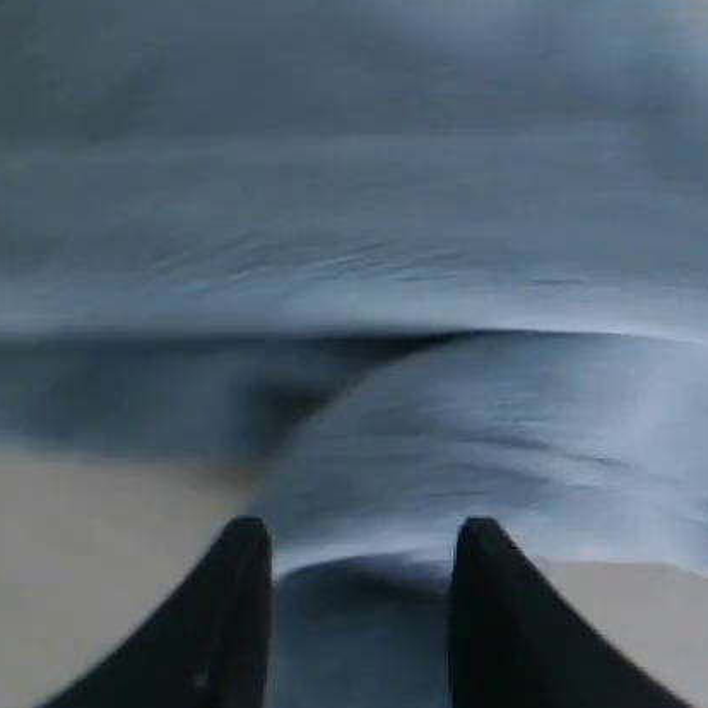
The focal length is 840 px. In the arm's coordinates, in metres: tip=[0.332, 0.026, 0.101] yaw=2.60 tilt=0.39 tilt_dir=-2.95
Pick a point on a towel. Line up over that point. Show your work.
Towel: at (262, 279)
Spot straight below the gripper: (246, 443)
Error right in the picture ≈ 0.000 m
Error up in the picture ≈ 0.042 m
Picture right, in the arm's axes = (cos(yaw), sin(yaw)) = (cos(2.60), sin(2.60)) = (-0.857, 0.516)
Picture up, in the arm's axes = (-sin(yaw), cos(yaw)) = (-0.516, -0.857)
Move = error right × picture right + error up × picture up = 0.000 × (-0.857, 0.516) + 0.042 × (-0.516, -0.857) = (-0.022, -0.036) m
New position = tip + move = (0.332, 0.026) + (-0.022, -0.036) = (0.310, -0.010) m
Length of the move = √((-0.022)² + (-0.036)²) = 0.042 m
Lined up to begin with (within 0.02 m)? 0.042 ≥ 0.02, so no
